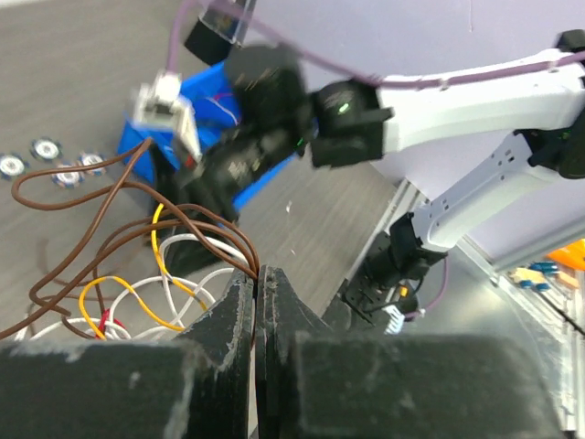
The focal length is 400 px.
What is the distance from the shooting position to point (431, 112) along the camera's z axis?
378 mm

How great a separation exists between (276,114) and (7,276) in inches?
13.60

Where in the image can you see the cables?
(159,260)

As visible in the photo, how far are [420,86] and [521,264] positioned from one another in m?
0.688

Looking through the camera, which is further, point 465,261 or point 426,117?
point 465,261

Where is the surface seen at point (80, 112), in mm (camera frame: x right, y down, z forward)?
(-318, -160, 572)

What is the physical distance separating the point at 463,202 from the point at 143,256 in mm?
430

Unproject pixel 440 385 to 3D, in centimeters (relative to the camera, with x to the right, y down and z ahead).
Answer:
(1.2, 1.3, 3.2)

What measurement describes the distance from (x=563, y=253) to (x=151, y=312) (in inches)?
42.54

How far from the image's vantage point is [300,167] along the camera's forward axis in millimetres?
771

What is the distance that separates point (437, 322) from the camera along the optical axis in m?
0.746

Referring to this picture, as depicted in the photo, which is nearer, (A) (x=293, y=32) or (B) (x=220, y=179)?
(B) (x=220, y=179)

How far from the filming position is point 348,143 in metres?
0.381

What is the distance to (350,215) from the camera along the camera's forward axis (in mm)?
777

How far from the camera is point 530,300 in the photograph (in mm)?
949

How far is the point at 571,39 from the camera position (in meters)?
0.386

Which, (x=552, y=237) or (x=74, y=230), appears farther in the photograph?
(x=552, y=237)

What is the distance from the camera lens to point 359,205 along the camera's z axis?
0.806 metres
